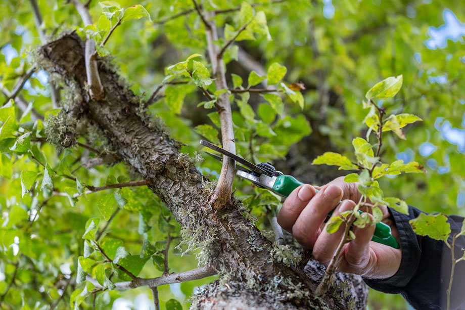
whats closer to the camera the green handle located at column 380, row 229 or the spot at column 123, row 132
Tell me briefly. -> The green handle located at column 380, row 229, I think.
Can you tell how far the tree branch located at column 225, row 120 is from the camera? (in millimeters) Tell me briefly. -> I'd estimate 453 mm.
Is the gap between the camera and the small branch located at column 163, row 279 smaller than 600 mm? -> yes
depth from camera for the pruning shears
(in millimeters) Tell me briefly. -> Depth: 405 mm.
